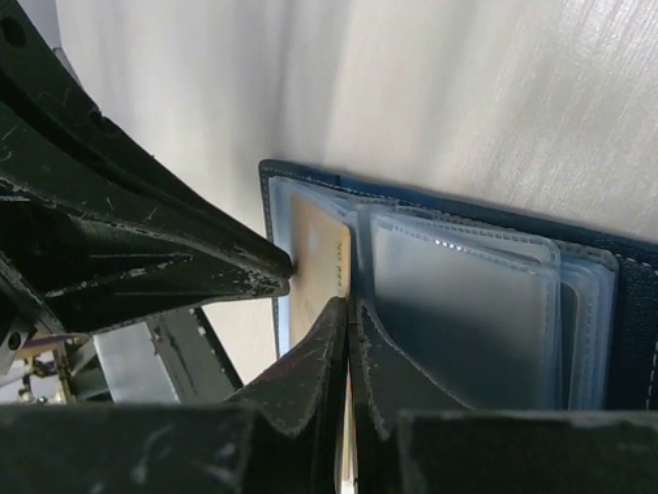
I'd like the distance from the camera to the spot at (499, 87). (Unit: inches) 4.2
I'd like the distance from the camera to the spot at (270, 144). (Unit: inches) 8.1
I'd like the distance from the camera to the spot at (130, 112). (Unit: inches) 15.7
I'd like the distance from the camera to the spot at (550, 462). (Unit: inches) 1.2
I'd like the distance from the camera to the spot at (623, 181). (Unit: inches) 3.5
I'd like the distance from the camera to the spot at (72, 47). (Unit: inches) 22.6
